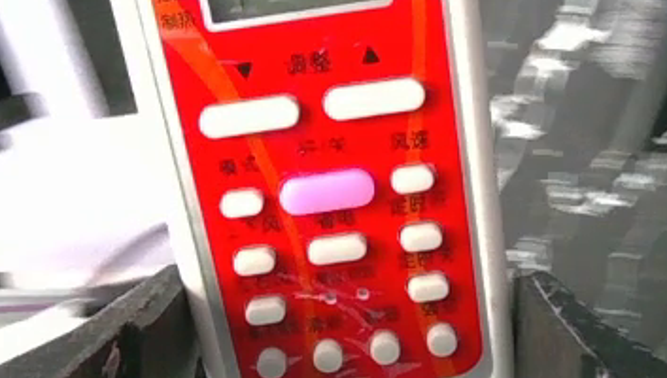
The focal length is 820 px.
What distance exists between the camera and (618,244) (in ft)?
0.880

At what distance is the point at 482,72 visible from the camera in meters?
0.114

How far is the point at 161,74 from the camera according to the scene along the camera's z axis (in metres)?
0.117

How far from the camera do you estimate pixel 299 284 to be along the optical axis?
122 millimetres

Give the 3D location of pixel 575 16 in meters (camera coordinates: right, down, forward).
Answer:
(0.089, -0.064, 0.296)

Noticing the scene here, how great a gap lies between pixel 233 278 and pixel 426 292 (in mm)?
29

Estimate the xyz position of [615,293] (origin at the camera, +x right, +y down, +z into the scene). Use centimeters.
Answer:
(9.5, 3.5, 27.0)

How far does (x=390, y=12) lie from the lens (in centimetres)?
11.1

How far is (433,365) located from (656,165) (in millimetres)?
159

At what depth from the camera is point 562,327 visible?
0.345 ft

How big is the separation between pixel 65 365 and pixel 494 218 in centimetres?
6.1

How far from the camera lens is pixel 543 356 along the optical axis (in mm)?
109

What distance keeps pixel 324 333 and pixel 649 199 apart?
0.168 m

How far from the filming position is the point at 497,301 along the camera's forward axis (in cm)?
12.2

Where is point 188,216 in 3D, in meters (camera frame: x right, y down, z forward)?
(-0.021, 0.004, 0.122)

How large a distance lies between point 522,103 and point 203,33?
0.235 m

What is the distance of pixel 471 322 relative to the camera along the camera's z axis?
12.2 centimetres

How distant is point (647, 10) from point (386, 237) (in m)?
0.158
